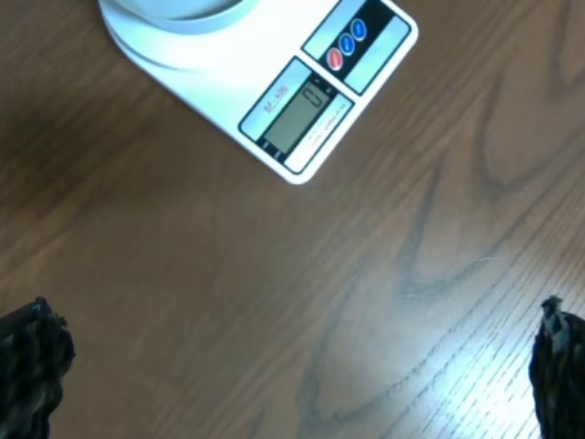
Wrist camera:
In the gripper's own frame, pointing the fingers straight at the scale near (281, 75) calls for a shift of 1.7 cm left and 2.9 cm down.
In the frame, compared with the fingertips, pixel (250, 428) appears lower.
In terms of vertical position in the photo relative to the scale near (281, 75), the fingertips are further down.
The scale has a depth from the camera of 35.6 cm.
